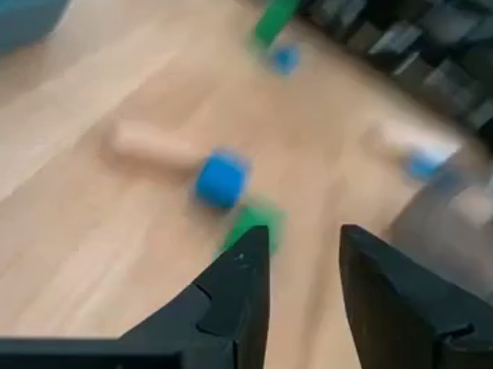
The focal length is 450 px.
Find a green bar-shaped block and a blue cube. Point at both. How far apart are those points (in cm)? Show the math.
Green bar-shaped block: pixel (281, 7), depth ≈ 51.4 cm
Blue cube: pixel (220, 183), depth ≈ 30.2 cm
Offset across the image ≈ 20.4 cm
Depth offset = 51.4 - 30.2 = 21.2 cm
Distance = √(offset across the image² + depth offset²) = √(20.4² + 21.2²) = 29.4 cm
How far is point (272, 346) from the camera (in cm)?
25.8
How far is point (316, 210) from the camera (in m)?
0.37
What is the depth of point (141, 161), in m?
0.30
